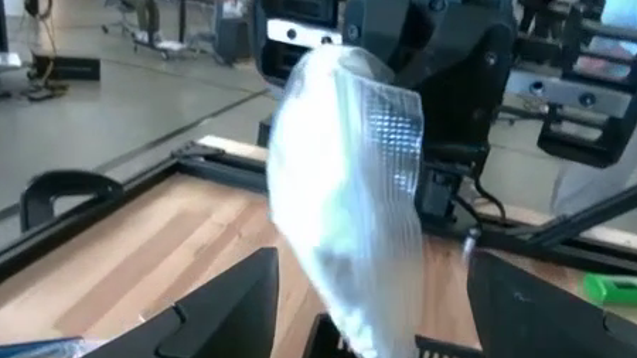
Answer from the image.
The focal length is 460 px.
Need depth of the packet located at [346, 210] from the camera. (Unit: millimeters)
The depth is 120 millimeters.
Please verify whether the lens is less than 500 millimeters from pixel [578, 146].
Yes.
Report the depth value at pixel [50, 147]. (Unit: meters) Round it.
2.58 meters from the camera.
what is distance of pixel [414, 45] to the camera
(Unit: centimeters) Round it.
Estimated at 20 centimeters.
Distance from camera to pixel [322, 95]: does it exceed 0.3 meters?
No.
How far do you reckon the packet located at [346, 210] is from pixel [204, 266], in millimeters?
roughly 367 millimeters
